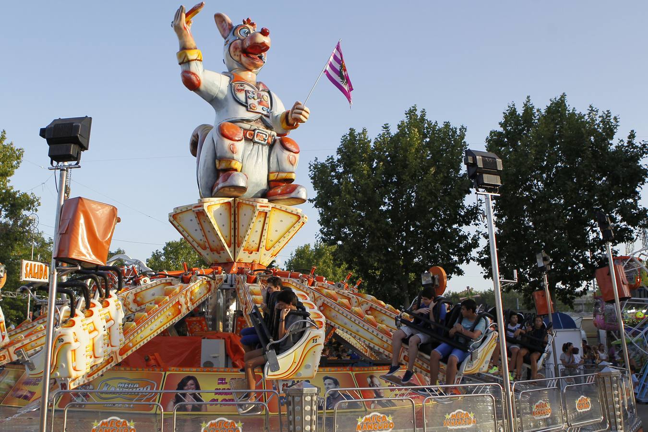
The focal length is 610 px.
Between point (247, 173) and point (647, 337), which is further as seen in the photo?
point (647, 337)

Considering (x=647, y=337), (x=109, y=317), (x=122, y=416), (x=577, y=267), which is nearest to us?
(x=122, y=416)

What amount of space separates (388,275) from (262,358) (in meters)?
16.3

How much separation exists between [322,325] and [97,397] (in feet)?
10.1

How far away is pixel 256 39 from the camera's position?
13961mm

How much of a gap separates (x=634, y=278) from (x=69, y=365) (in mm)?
16684

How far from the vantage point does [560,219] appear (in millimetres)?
21688

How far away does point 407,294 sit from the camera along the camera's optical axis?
78.7 feet

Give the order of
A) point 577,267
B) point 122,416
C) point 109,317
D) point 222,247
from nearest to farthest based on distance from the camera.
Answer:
point 122,416
point 109,317
point 222,247
point 577,267

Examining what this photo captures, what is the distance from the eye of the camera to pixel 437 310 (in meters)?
9.68

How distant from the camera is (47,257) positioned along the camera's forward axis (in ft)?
125

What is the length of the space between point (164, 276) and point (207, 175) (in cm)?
247

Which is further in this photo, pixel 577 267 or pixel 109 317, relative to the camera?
pixel 577 267

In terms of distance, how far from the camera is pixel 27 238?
81.9ft

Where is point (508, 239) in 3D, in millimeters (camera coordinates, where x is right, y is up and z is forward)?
(7036, -906, 23078)

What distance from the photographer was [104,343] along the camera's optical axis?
8.57m

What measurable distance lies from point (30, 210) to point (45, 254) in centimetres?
1675

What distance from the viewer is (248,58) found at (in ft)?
47.0

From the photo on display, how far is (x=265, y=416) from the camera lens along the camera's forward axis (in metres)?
6.04

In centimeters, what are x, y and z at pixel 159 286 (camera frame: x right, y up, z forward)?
(-345, -147, 1269)

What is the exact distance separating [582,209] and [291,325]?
17.4m

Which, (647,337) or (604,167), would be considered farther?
(604,167)

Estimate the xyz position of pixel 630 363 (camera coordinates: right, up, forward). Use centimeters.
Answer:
(937, -450, 1853)
